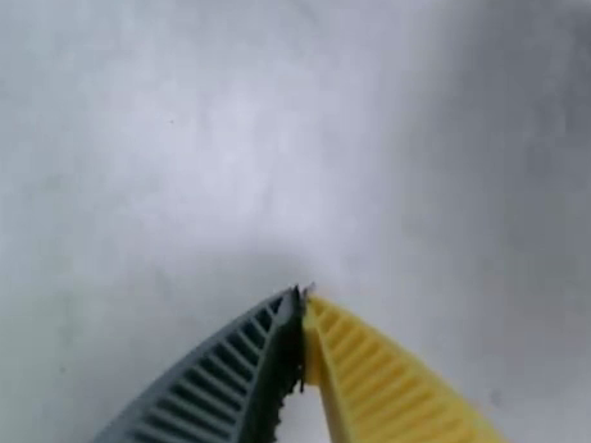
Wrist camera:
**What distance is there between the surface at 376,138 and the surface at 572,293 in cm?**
Approx. 6.1 cm

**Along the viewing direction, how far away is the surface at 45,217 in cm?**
Approx. 15.3 cm

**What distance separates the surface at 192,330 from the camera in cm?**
Approx. 14.5 cm

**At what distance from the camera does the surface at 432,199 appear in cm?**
Approx. 14.3 cm

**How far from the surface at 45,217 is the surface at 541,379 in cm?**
Approx. 12.9 cm

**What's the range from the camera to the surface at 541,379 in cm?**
Approx. 13.5 cm

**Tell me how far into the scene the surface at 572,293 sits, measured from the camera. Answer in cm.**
Approx. 13.6 cm

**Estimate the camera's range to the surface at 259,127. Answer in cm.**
Approx. 15.0 cm

